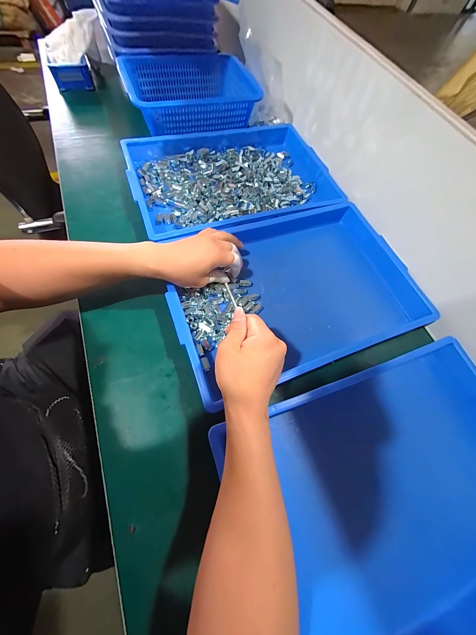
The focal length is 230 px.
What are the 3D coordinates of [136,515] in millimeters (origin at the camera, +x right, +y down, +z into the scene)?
(-122, 238, 274)

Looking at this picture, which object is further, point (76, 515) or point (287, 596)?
point (76, 515)

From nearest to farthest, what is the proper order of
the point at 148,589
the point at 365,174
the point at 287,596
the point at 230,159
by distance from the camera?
the point at 287,596 → the point at 148,589 → the point at 365,174 → the point at 230,159

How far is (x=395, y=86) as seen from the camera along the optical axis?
362mm

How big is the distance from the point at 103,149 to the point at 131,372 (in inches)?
21.48

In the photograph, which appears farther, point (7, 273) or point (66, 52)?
point (66, 52)

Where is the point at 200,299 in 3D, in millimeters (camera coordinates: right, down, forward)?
(-63, -30, 384)

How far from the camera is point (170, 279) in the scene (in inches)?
13.22

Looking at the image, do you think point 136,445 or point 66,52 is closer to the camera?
point 136,445

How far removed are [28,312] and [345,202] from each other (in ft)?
4.478

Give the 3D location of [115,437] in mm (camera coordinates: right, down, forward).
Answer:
(-168, 165, 314)

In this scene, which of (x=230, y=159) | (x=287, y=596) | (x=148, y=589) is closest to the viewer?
(x=287, y=596)

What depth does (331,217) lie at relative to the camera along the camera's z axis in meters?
0.495

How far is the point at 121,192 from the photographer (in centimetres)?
48.7

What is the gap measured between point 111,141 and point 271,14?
1.487ft

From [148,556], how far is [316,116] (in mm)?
820

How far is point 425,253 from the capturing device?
48.3 centimetres

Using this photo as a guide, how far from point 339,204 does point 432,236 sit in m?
0.197

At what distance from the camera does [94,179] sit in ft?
1.655

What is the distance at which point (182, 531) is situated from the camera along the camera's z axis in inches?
10.89

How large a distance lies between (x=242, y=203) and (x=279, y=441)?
0.448 metres

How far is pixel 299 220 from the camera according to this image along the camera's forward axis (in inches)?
18.27

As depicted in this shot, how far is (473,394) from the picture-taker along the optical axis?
1.176 ft
